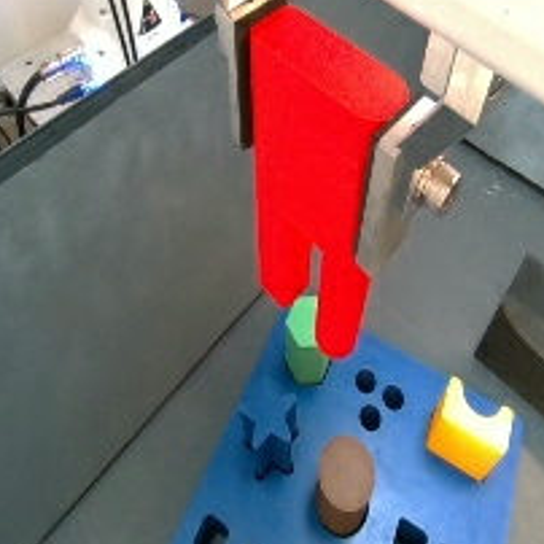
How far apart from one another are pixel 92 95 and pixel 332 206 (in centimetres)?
33.3

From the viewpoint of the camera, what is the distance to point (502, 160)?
0.56 m

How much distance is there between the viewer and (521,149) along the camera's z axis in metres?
0.55

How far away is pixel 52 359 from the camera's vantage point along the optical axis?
0.38 meters

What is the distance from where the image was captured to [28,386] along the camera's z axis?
366 mm

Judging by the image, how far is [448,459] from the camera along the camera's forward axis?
1.118ft

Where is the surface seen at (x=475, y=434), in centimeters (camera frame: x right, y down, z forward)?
(15.0, 9.0, 30.5)

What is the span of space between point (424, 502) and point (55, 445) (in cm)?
31.6

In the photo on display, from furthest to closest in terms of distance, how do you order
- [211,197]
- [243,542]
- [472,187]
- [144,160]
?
[472,187]
[211,197]
[144,160]
[243,542]

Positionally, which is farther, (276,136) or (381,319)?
(381,319)

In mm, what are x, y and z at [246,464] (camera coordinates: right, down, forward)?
(-21, 120, 352)

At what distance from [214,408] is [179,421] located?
0.04 m

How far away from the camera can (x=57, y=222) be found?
0.38 metres

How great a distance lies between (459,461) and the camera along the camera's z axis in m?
0.34

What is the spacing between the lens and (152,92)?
41.8 centimetres

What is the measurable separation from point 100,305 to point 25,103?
0.38 meters

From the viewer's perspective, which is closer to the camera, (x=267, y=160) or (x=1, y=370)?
(x=267, y=160)

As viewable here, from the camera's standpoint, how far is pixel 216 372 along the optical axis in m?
0.45

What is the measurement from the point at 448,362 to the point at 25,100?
636 mm

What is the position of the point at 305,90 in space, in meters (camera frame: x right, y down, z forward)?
(0.010, -0.040, 0.123)

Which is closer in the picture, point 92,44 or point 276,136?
point 276,136

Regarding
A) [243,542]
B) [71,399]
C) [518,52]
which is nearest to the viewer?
[518,52]

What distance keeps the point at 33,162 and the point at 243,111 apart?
29.5cm
